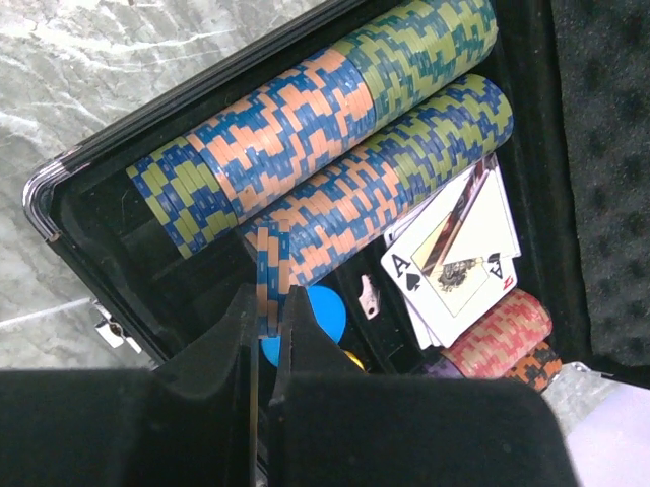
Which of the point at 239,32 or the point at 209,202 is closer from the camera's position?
the point at 209,202

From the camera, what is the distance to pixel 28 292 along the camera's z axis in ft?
0.559

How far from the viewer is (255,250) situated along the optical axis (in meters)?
0.185

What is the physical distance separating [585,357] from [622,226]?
11.9 centimetres

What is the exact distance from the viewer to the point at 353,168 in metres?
0.186

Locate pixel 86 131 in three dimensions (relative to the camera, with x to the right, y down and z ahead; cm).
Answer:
(-9.2, -4.3, 16.3)

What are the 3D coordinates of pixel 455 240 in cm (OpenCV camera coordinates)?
(6.8, -0.1, 23.7)

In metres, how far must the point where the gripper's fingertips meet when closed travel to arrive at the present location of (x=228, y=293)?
0.061

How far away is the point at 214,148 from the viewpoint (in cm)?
14.9

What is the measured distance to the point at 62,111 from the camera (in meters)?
0.157

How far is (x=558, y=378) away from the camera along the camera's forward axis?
42.0 cm

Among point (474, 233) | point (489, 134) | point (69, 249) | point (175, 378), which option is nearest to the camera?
point (175, 378)

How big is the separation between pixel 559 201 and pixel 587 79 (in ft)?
0.224

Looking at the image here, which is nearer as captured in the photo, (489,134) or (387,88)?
(387,88)

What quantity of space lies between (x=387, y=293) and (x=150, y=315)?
13.8 cm

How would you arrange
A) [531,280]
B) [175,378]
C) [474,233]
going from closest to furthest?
[175,378] < [474,233] < [531,280]

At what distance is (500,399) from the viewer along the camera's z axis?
3.3cm

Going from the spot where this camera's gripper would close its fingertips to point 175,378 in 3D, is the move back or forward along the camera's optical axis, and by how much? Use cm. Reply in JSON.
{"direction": "back", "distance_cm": 7.7}

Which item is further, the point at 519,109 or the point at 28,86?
the point at 519,109

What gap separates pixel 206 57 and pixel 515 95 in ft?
0.474

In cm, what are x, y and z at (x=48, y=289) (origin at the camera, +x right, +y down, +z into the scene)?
(-11.5, 1.9, 17.4)

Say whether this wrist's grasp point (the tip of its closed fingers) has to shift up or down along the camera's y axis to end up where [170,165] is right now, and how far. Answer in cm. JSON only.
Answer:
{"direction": "up", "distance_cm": 4.4}

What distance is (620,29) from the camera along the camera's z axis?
198mm

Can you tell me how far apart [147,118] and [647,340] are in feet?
1.082

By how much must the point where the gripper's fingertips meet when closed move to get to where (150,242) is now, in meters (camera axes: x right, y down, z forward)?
(-0.051, -0.018, 0.019)

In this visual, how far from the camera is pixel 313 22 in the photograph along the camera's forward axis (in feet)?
0.523

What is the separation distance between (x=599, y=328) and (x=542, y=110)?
17.2 centimetres
